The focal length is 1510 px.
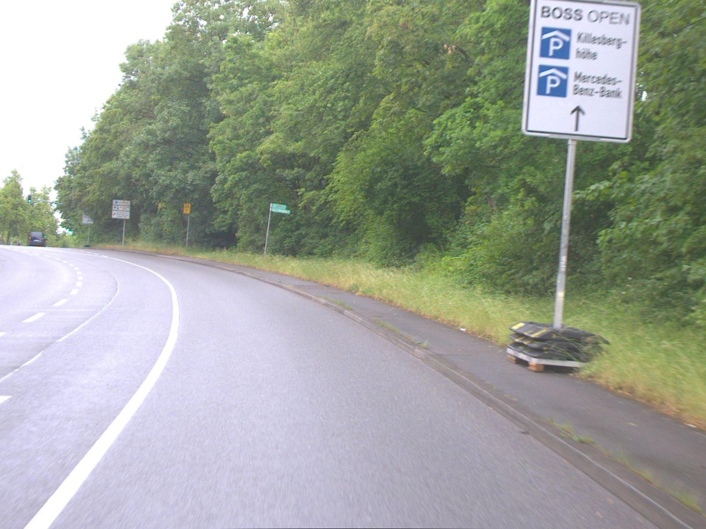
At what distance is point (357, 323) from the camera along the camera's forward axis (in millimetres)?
26925

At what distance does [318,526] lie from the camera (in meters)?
8.09

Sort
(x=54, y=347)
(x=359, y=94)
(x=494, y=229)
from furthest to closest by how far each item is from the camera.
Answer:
1. (x=359, y=94)
2. (x=494, y=229)
3. (x=54, y=347)

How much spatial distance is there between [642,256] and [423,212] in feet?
83.2

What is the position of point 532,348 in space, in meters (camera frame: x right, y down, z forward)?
(2.10, 0.97, 17.72)

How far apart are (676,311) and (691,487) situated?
48.1ft

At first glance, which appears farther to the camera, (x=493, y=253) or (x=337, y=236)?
(x=337, y=236)

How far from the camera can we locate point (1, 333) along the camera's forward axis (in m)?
23.0

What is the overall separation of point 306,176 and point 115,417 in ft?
196

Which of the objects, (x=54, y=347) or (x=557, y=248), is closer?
(x=54, y=347)

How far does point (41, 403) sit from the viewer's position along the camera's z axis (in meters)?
13.7

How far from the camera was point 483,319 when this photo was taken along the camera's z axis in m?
23.8

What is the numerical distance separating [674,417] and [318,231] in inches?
2249

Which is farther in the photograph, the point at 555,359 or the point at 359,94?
the point at 359,94

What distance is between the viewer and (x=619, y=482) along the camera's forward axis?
9.25m

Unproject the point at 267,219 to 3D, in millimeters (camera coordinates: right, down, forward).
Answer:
(-4355, -2261, 76987)

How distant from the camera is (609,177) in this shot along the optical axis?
27.6 metres

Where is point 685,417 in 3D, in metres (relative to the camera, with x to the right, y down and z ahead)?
(2.79, 1.28, 12.72)

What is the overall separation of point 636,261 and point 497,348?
22.0 ft

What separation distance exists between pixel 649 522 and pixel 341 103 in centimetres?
3488

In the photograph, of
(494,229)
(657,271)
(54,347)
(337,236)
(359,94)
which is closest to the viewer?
(54,347)

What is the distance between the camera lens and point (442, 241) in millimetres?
48818

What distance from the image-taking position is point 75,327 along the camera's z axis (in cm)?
2444
